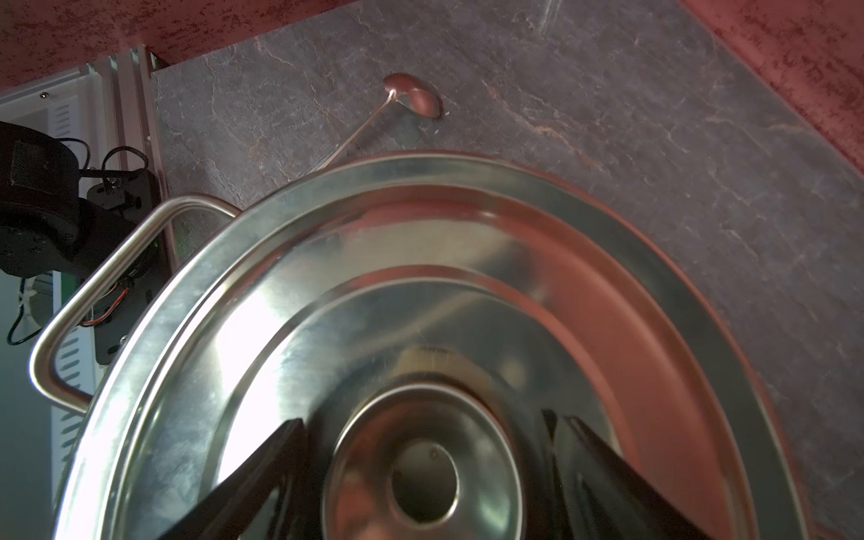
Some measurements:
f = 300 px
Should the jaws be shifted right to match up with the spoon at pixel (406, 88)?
Nope
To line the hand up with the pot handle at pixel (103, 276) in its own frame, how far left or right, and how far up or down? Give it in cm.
13.3 cm to the left, then 2.8 cm up
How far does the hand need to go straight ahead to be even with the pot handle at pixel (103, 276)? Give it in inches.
1.8 in
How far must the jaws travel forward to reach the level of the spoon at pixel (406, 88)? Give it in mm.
324 mm
